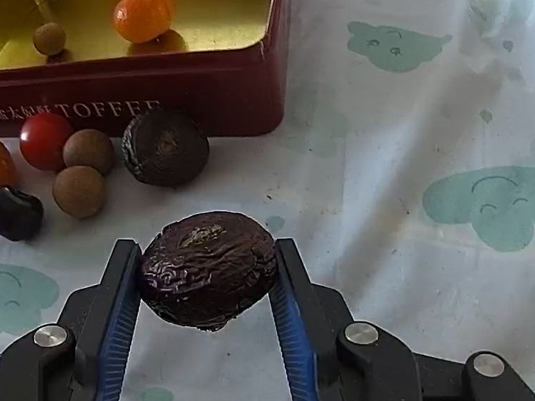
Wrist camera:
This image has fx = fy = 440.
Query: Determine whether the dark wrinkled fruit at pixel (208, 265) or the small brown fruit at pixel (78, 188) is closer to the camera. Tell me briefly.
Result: The dark wrinkled fruit is closest.
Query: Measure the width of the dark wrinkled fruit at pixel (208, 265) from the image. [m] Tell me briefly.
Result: It's about 0.035 m across.
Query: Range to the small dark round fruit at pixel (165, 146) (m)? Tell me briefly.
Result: That's 0.191 m.
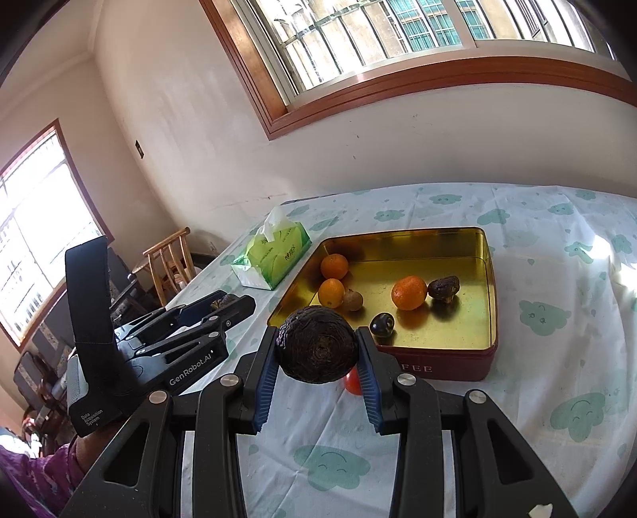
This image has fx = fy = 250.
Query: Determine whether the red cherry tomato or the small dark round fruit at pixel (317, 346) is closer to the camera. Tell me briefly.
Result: The small dark round fruit is closest.
